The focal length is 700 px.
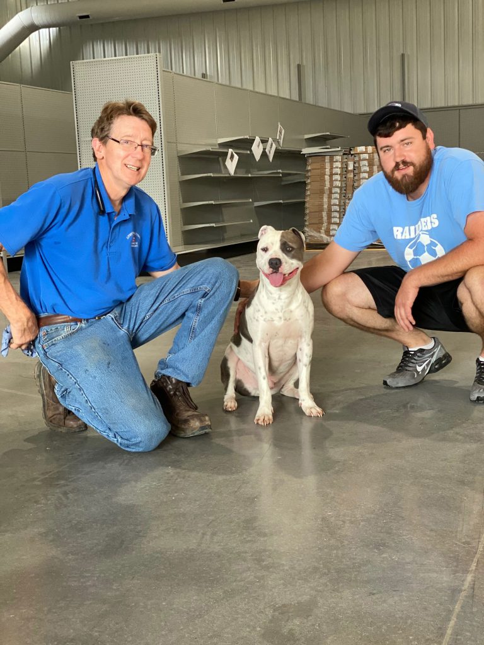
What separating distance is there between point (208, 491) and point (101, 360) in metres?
0.65

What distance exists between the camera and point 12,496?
7.26 ft

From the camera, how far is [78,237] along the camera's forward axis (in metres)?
2.60

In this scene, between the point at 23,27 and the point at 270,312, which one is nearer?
the point at 270,312

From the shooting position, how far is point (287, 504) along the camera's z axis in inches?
81.0

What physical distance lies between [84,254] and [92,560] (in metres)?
1.22

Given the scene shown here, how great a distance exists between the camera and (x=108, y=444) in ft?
8.88

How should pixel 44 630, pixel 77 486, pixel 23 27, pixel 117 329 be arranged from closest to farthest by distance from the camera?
pixel 44 630 → pixel 77 486 → pixel 117 329 → pixel 23 27

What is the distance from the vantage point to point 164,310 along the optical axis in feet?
9.24

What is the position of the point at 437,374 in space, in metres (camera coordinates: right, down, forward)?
(0.98, 0.26, 3.49)

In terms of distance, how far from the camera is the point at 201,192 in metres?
9.21

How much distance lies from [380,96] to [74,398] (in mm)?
14019

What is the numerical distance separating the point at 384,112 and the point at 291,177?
389 inches

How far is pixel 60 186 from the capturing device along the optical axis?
2512 millimetres

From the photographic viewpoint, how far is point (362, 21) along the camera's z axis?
48.3 ft

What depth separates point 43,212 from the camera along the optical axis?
8.04 feet

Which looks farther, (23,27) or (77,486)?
(23,27)

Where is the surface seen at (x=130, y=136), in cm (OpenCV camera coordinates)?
(-42, -69, 260)

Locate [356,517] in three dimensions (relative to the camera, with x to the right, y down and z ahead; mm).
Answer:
(320, 547, 1950)

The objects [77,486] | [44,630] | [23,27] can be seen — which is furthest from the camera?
[23,27]

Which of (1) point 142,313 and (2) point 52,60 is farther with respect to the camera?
(2) point 52,60

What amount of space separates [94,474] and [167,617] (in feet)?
3.14

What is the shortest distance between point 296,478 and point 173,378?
0.76 m
